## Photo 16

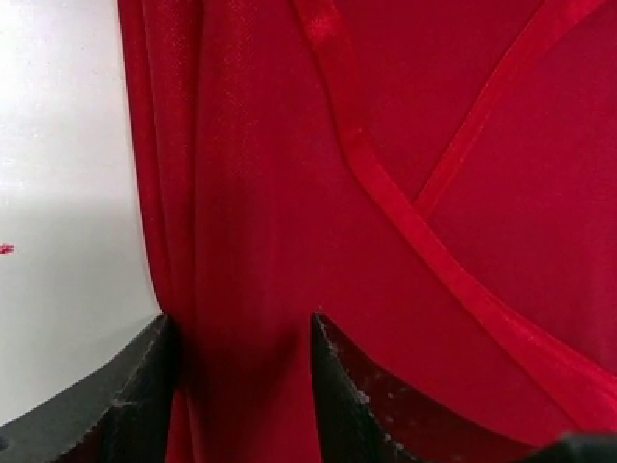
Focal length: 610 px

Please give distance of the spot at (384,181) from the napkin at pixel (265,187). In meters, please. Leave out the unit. 0.040
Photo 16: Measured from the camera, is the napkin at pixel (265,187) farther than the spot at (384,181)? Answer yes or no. No
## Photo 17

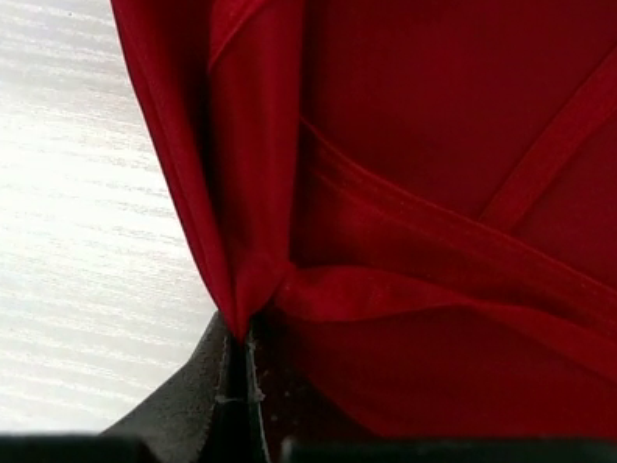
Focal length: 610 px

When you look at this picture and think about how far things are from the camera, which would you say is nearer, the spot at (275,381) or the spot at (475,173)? spot at (275,381)
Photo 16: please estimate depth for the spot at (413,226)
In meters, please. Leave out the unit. 0.181
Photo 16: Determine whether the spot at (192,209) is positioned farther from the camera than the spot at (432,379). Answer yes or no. No
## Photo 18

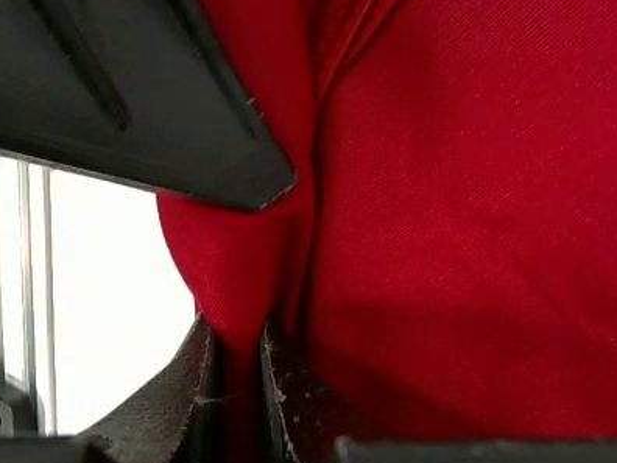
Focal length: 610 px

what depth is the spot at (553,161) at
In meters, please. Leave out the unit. 0.110
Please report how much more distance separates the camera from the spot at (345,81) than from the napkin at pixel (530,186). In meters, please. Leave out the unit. 0.022
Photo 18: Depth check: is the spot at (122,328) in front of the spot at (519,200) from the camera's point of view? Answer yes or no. No
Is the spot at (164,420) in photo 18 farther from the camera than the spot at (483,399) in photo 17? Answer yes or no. No
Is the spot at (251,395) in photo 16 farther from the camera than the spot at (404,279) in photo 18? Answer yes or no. Yes
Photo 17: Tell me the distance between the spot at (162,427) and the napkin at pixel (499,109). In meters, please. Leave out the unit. 0.101
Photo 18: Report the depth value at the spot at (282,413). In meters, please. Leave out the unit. 0.092
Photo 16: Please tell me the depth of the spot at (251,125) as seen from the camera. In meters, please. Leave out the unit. 0.144
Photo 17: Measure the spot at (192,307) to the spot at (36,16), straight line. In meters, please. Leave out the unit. 0.079
